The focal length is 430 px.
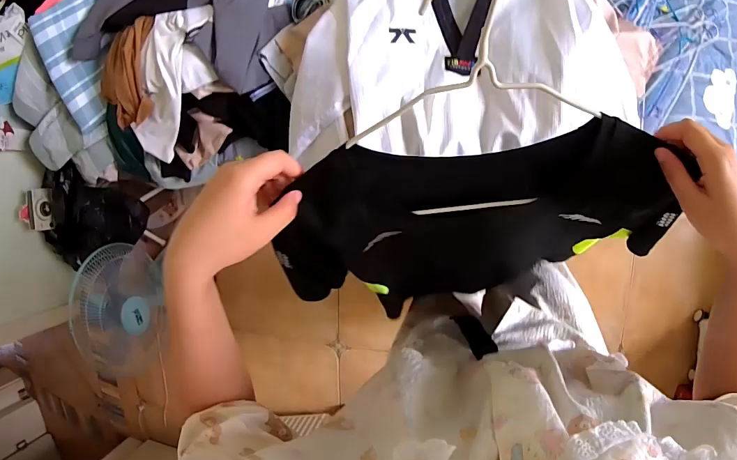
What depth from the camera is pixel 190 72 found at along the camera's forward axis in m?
0.831

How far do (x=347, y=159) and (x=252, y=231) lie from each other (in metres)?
0.099

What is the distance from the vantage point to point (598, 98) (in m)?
0.706

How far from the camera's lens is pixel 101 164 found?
3.352 feet

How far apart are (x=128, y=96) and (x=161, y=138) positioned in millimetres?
130

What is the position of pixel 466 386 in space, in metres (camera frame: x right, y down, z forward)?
(0.089, 0.154, 0.389)

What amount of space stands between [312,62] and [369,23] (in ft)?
0.442

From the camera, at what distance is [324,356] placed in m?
1.506

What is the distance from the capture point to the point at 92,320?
103.5 centimetres

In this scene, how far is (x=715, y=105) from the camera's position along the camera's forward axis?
747 millimetres

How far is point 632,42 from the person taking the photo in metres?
0.717

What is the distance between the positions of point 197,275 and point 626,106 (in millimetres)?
815

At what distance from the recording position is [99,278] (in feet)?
3.544

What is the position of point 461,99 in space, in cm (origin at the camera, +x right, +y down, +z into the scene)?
(17.5, -24.8, 77.6)

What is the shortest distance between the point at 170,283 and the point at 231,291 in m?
1.262

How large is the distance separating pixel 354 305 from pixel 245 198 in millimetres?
1170

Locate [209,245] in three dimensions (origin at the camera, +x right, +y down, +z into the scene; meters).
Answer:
(-0.130, 0.015, 0.332)

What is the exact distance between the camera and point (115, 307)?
3.869 feet
